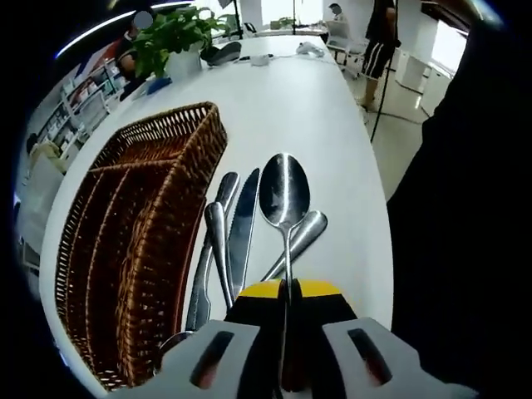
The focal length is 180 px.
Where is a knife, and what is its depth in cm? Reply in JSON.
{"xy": [238, 243], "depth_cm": 14.0}
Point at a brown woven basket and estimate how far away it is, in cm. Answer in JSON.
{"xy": [143, 263], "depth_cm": 8.5}
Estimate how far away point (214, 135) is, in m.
0.172
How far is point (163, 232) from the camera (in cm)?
10.7
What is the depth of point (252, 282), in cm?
12.4
